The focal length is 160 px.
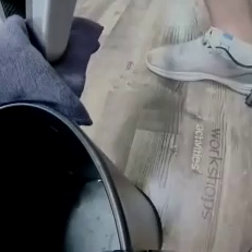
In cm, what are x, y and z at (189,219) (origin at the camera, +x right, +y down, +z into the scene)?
(11.6, 16.6, 25.2)

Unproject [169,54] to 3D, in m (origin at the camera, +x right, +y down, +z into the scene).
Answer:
(0.107, -0.186, 0.414)

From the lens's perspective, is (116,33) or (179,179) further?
(116,33)

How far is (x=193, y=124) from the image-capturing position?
1.148 ft

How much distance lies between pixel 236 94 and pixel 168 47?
0.680 ft

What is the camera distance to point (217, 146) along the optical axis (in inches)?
12.29

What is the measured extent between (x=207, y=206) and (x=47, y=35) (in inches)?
12.94

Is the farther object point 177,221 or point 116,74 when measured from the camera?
point 116,74

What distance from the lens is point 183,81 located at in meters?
0.418

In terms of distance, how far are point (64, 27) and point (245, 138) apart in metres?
0.365

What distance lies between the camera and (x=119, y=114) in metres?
0.407

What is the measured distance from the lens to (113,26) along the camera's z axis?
640 mm

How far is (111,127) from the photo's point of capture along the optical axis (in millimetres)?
395

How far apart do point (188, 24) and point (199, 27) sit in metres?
0.042

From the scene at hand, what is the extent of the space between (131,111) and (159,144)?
4.37 inches

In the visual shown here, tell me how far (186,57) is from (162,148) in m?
0.229

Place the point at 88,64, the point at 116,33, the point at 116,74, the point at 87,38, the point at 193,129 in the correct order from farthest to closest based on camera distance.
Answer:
1. the point at 116,33
2. the point at 88,64
3. the point at 116,74
4. the point at 193,129
5. the point at 87,38

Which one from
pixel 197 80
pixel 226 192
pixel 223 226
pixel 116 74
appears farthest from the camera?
pixel 116 74

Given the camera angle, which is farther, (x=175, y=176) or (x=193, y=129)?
(x=193, y=129)

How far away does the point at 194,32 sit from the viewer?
0.522m

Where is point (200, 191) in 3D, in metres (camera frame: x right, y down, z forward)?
(0.141, 0.119, 0.275)

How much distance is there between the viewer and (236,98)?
0.361 meters

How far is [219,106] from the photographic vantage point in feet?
1.180
